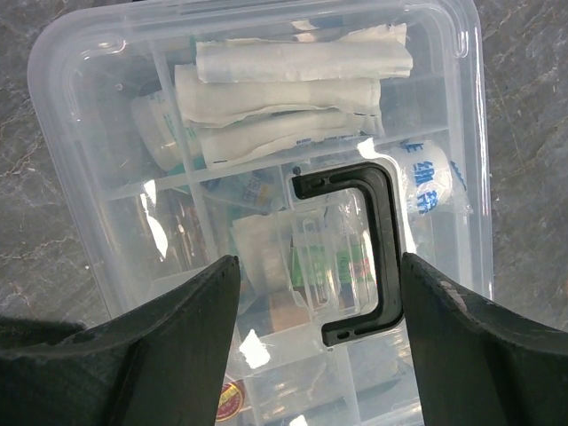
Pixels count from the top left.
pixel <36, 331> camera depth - 0.28 meters
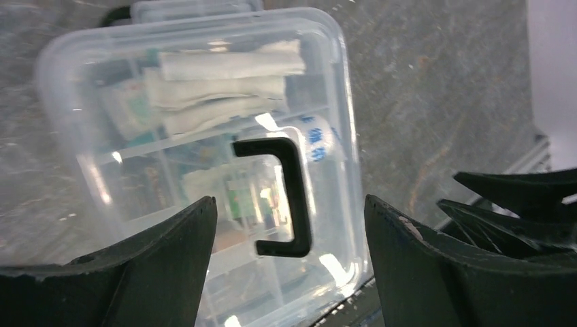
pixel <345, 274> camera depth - 0.24 meters
